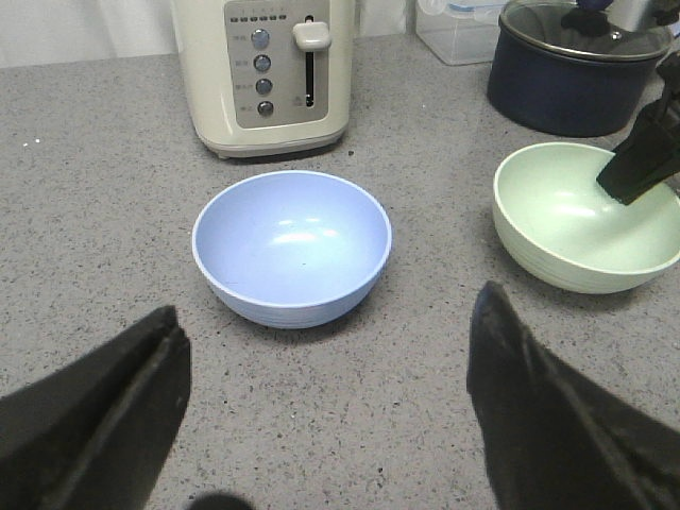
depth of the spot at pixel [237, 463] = 0.294 m
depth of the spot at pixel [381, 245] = 0.356 m
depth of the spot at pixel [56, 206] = 0.449 m
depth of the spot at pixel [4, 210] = 0.442 m
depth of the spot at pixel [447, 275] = 0.402 m
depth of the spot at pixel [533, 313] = 0.376 m
